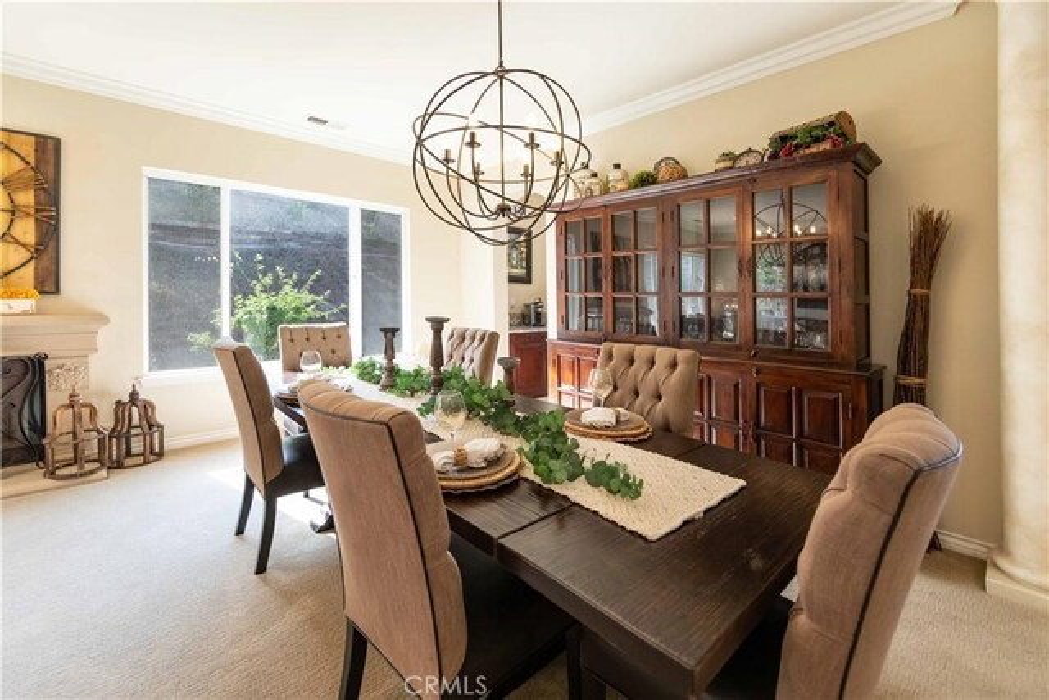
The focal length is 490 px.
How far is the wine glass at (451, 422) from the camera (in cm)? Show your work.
Edge pixels: (458, 391), (452, 448)
True size ~ 19.2 cm
Size in pixels = sqrt((458 - 452)**2 + (448 - 391)**2) = 57 px
Depth = focal length * true size / size in pixels = 490 * 19.2 / 57 = 165.1 cm
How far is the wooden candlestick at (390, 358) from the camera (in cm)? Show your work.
Edge pixels: (389, 326), (388, 389)
True size ~ 34.8 cm
Size in pixels = sqrt((389 - 388)**2 + (389 - 326)**2) = 63 px
Depth = focal length * true size / size in pixels = 490 * 34.8 / 63 = 270.7 cm
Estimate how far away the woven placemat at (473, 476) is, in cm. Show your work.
Edge pixels: (440, 488), (521, 459)
True size ~ 23.8 cm
Size in pixels = sqrt((521 - 440)**2 + (488 - 459)**2) = 86 px
Depth = focal length * true size / size in pixels = 490 * 23.8 / 86 = 135.6 cm
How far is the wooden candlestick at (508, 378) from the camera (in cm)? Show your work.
Edge pixels: (517, 357), (514, 405)
True size ~ 21.0 cm
Size in pixels = sqrt((517 - 514)**2 + (405 - 357)**2) = 48 px
Depth = focal length * true size / size in pixels = 490 * 21.0 / 48 = 214.4 cm
